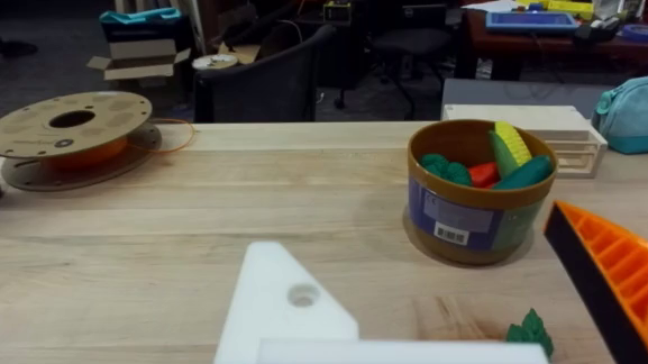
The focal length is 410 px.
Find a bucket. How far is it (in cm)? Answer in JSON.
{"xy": [469, 225], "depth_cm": 36.2}
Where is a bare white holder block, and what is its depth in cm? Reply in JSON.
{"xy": [555, 124], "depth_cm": 53.4}
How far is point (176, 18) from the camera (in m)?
2.827
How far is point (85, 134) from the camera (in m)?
0.530
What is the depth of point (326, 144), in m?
0.606
